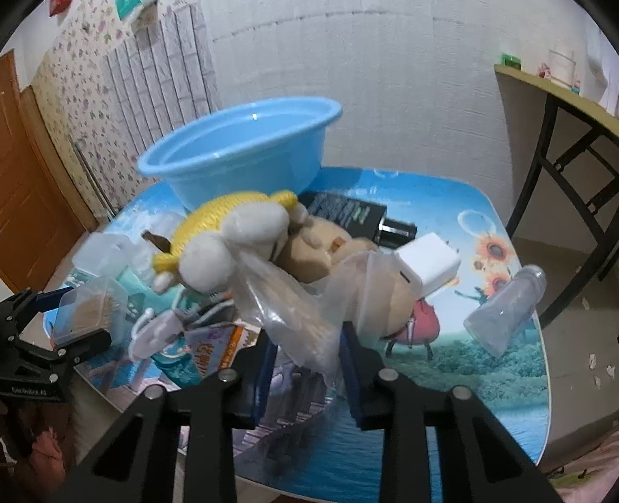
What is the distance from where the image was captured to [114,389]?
13.5cm

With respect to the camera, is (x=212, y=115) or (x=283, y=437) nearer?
(x=283, y=437)

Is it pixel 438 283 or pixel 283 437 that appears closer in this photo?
pixel 283 437

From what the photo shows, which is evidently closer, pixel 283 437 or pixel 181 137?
pixel 283 437

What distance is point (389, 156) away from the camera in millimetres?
754

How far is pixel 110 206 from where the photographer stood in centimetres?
110.0

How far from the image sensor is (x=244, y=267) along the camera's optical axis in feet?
0.371

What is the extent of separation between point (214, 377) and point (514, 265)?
10.18 inches

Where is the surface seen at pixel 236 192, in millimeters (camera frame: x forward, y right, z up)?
(227, -70, 57)

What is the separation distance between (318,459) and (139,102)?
4.110ft

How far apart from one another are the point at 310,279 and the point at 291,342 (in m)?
0.064

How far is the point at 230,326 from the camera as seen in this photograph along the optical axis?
0.131 m

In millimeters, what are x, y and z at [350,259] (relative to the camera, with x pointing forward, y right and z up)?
(134, 22, -4)

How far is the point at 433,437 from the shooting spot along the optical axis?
10.3 centimetres

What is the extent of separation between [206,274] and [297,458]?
11.4cm

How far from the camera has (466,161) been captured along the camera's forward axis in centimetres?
67.3

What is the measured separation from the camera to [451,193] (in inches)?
10.84
